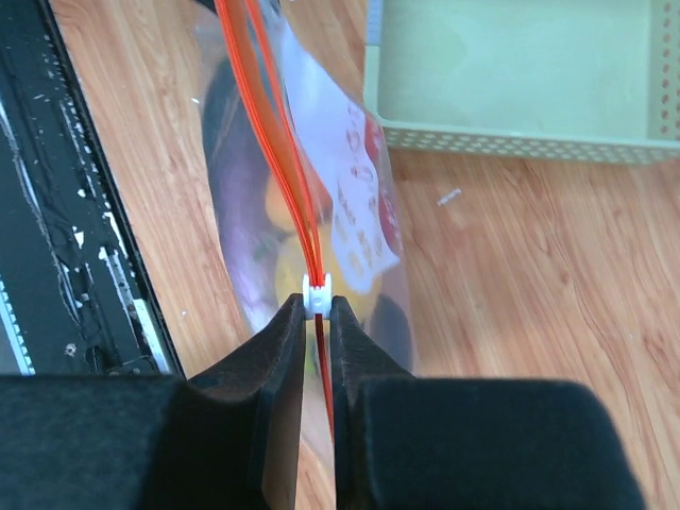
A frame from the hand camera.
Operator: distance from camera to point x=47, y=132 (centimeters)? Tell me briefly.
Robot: Point x=47, y=132 sits 39.6 cm from the camera.
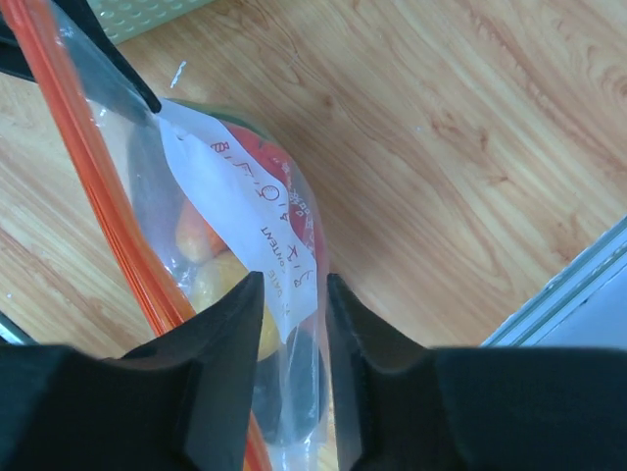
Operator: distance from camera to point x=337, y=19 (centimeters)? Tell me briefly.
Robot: Point x=337, y=19 sits 32.5 cm from the camera.
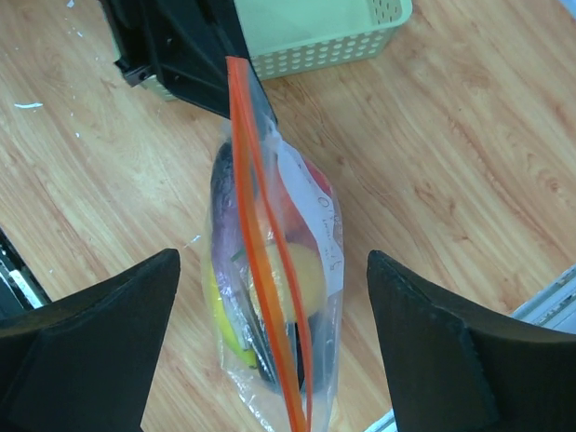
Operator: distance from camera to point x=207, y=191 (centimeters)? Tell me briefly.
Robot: Point x=207, y=191 sits 42.7 cm from the camera.
